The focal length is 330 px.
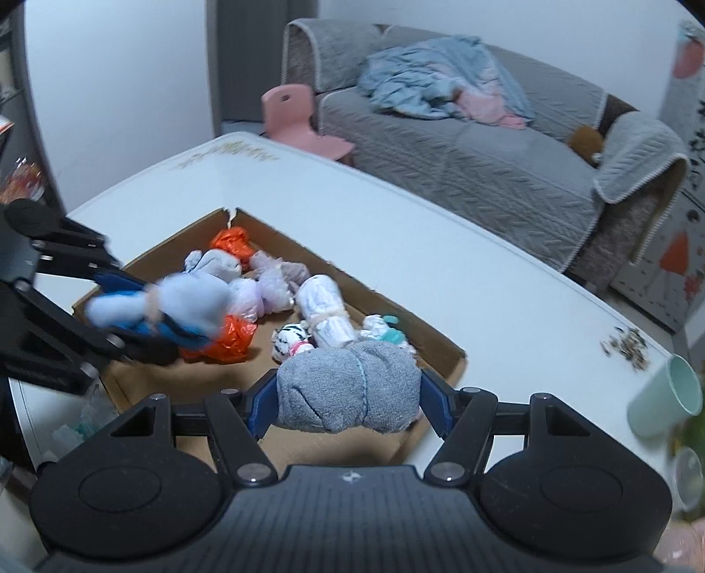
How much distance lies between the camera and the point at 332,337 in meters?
0.255

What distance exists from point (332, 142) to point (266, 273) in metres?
1.017

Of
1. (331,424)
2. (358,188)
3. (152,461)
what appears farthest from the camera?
(358,188)

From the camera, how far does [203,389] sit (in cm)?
25.1

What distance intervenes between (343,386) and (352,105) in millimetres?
1210

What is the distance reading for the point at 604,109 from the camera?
82.9 cm

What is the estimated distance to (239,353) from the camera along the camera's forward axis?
262 mm

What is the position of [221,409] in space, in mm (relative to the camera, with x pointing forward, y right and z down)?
(84, -38, 31)

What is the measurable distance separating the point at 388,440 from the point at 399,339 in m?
0.083

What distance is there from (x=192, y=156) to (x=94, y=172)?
817 mm

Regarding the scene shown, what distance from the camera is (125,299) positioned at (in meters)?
0.155

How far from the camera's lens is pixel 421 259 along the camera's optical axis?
385mm

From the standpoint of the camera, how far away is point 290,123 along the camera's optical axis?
1.070 metres

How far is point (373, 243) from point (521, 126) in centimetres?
107.9

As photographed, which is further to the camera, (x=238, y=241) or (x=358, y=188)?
(x=358, y=188)

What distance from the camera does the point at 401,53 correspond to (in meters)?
1.064

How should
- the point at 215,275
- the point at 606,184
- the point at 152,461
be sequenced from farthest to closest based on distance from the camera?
the point at 606,184
the point at 215,275
the point at 152,461

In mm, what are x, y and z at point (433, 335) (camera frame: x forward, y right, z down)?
(261, 64, 29)

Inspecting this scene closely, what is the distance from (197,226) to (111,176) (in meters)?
1.124

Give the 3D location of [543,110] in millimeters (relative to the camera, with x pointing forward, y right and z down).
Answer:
(1005, 766, -775)

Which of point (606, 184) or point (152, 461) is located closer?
point (152, 461)

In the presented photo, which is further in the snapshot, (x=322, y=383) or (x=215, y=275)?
(x=215, y=275)

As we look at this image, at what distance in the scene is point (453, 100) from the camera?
991 mm
